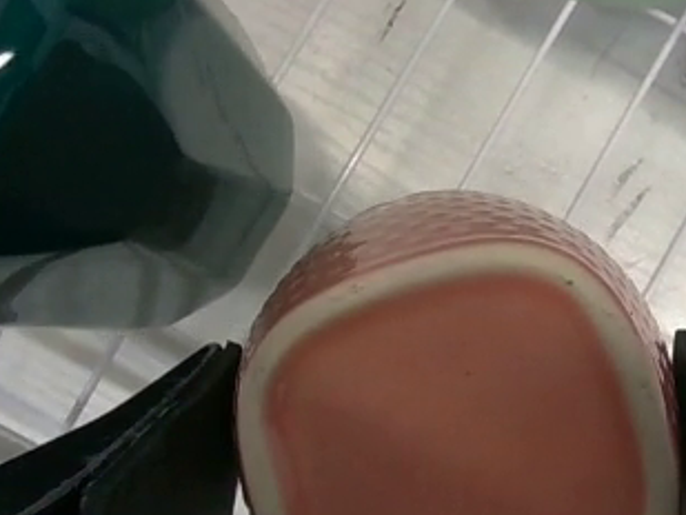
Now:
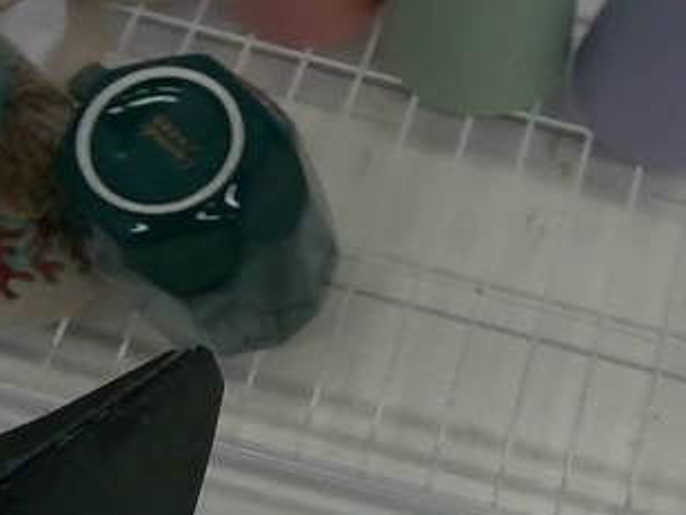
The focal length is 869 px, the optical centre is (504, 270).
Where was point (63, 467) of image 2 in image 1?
on the gripper
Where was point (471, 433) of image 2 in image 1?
hidden
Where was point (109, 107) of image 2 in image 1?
out of view
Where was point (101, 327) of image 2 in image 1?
out of view
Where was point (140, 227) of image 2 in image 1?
out of view
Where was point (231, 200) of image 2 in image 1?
out of view
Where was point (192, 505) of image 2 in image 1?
on the gripper
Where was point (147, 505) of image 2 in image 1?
on the gripper
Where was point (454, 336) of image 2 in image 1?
hidden
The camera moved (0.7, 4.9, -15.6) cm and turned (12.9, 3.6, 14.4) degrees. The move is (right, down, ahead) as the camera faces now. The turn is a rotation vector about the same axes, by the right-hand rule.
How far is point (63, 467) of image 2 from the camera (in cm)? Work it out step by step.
Same point in image 1: it moves with the camera, so can't triangulate
Depth ≈ 10.2 cm
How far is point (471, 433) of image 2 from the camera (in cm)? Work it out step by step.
Same point in image 1: hidden, so can't triangulate
Depth ≈ 38.8 cm
